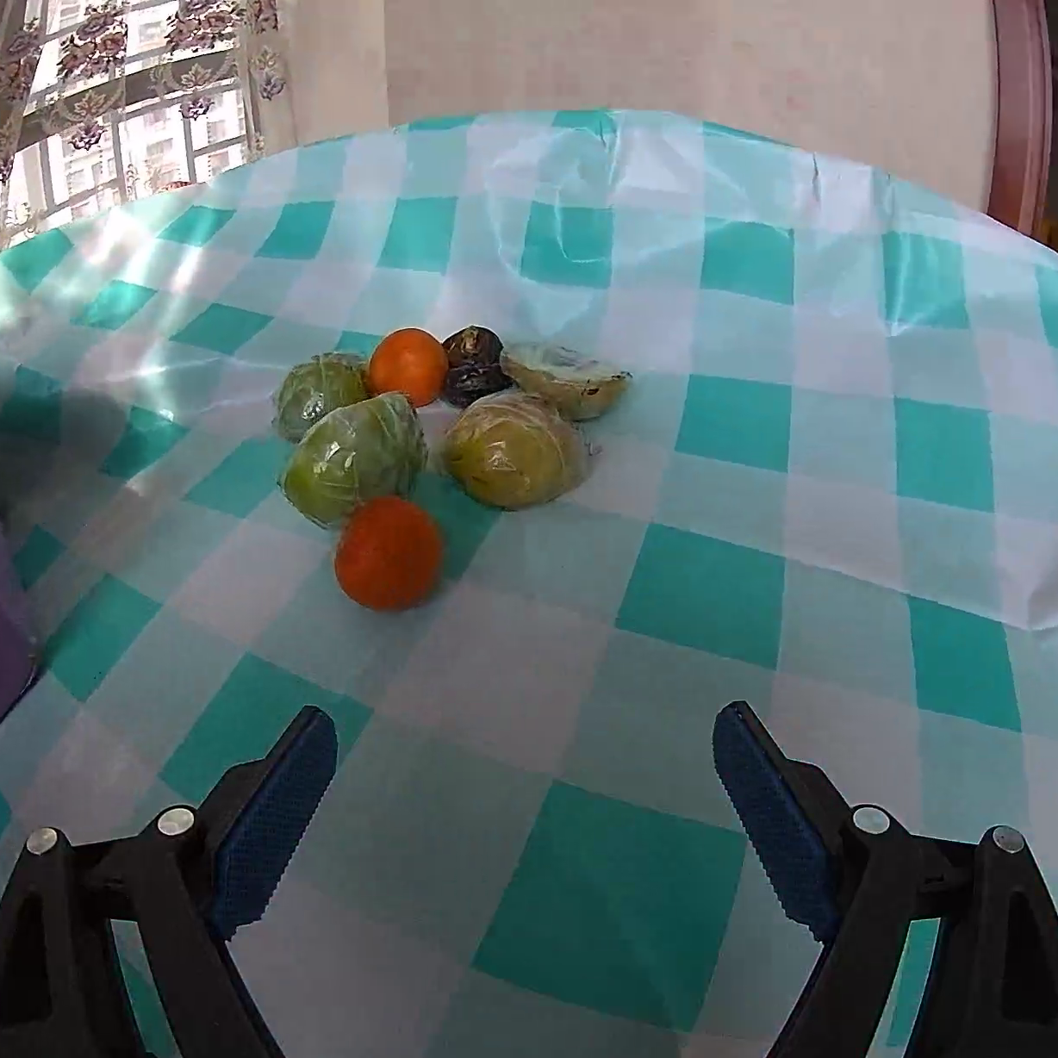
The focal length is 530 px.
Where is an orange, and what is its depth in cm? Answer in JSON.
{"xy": [388, 557], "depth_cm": 16.0}
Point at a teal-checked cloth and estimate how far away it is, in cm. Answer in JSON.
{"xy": [895, 495], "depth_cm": 20.5}
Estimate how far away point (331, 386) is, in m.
0.251
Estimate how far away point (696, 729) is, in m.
0.145
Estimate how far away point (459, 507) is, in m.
0.217
